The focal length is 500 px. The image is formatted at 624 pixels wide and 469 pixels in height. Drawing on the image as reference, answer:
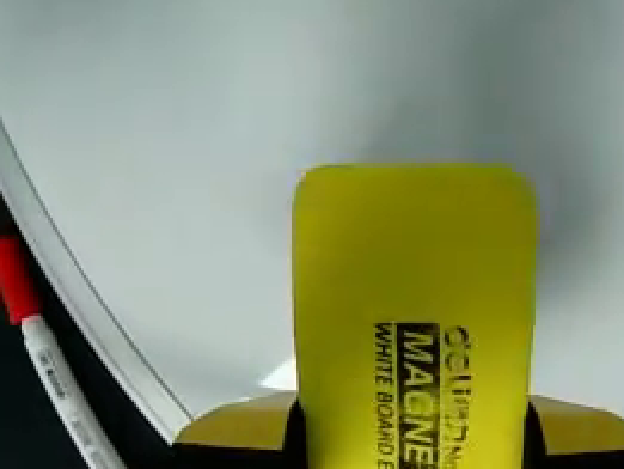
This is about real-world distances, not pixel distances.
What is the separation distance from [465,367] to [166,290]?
13.0 cm

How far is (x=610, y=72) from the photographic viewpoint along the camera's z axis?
0.514 feet

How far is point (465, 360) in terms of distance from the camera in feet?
0.285

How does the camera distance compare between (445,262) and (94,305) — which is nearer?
(445,262)

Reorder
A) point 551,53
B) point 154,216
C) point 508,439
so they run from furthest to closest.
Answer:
point 154,216, point 551,53, point 508,439

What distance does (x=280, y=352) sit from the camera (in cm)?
18.0

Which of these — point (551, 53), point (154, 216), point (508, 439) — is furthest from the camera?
point (154, 216)

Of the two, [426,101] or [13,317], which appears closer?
[426,101]

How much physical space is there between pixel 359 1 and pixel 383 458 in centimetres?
15.2

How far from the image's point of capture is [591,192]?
0.160 metres

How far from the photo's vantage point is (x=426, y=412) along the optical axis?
8.8 cm

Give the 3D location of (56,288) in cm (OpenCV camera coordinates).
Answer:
(-11.1, 2.5, 19.6)

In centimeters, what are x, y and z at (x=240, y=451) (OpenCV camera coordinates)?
(-1.4, 3.8, 8.3)

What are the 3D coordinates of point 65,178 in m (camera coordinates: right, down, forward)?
(-0.104, -0.020, 0.193)

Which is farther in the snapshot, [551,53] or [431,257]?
[551,53]

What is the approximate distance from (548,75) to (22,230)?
0.226m

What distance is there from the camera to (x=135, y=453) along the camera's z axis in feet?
0.656

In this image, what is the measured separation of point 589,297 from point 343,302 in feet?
0.385

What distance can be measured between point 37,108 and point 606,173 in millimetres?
235

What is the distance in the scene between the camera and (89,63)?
0.624ft

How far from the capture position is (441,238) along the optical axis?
0.294ft

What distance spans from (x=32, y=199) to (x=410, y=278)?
0.178m

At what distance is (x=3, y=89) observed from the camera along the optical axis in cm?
19.9
